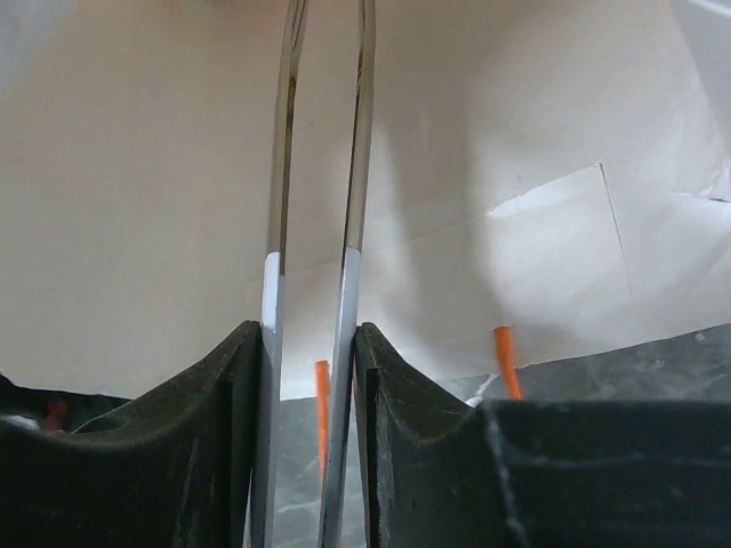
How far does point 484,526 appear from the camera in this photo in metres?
0.03

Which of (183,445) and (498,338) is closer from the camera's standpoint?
(183,445)

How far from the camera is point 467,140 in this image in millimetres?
210

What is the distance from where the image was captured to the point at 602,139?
0.19 m

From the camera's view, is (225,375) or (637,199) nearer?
(225,375)

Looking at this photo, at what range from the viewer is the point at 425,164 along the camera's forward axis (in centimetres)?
21.7

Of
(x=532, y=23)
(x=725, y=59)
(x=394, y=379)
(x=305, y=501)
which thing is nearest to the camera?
(x=394, y=379)

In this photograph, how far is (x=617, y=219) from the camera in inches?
7.14

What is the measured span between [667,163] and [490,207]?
0.199 feet

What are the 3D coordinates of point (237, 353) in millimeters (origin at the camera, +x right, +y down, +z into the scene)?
(-29, 18, 111)

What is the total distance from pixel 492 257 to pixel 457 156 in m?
0.05

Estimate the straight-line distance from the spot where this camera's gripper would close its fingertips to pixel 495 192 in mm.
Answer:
101

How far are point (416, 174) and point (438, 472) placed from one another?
0.605 feet

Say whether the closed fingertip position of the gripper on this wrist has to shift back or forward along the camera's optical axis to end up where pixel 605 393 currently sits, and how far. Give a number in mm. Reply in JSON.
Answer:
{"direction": "forward", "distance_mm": 29}

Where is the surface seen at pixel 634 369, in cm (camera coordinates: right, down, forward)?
(9.1, 3.2, 17.4)

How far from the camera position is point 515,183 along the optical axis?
0.654 feet

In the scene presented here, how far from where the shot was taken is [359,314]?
225mm

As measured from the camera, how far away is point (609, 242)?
0.597 ft

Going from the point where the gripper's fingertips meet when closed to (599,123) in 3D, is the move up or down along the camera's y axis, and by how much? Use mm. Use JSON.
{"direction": "up", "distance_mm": 73}

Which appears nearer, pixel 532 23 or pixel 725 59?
pixel 725 59

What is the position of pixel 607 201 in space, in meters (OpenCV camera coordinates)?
(0.086, -0.026, 0.183)

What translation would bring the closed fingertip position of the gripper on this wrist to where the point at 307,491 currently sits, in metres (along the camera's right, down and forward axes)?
(-0.010, 0.084, 0.083)

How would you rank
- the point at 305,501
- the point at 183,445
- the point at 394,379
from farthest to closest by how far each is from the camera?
the point at 305,501, the point at 394,379, the point at 183,445

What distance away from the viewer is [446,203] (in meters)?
0.21

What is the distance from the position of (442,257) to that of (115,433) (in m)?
0.16

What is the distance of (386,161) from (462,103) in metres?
0.04

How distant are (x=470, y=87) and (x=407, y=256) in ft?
0.25
